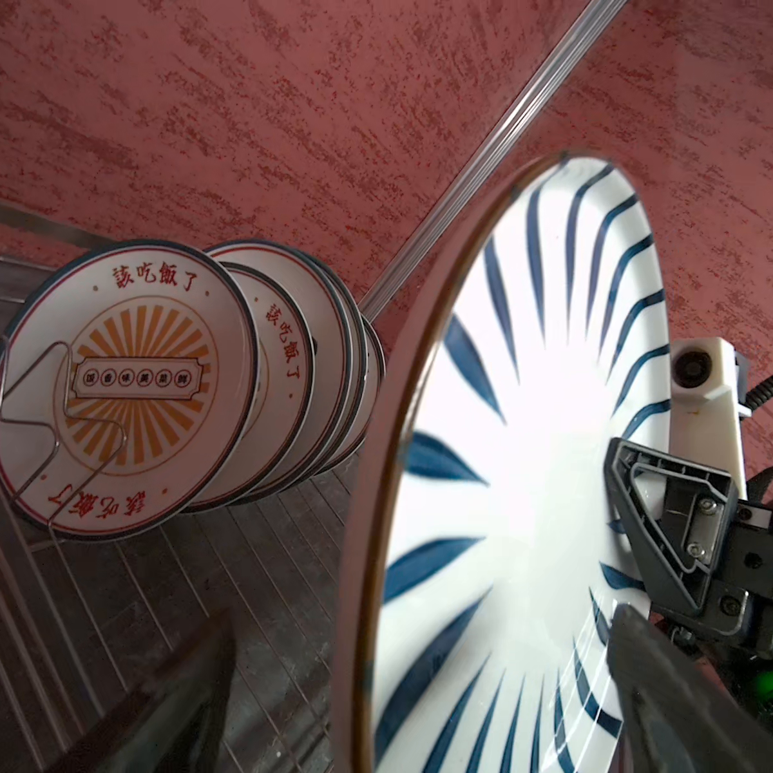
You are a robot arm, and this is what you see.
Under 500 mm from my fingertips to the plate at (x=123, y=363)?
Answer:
yes
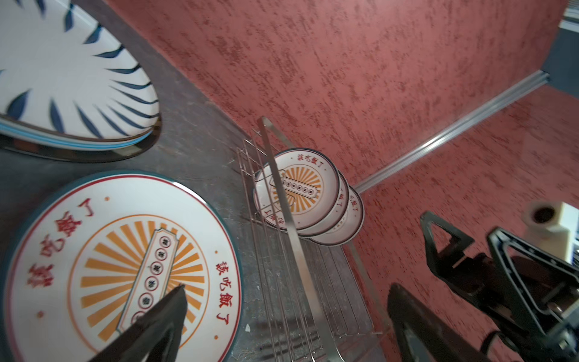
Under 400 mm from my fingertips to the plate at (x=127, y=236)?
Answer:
yes
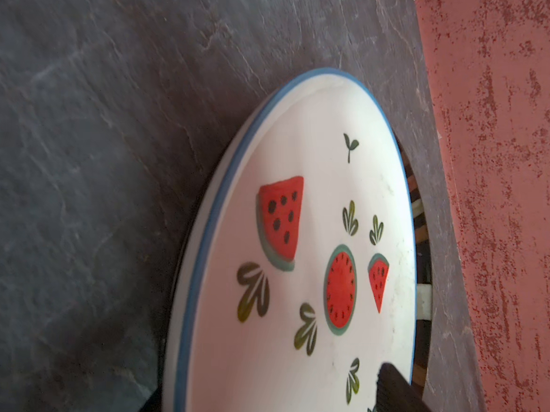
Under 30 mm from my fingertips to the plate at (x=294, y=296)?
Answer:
no
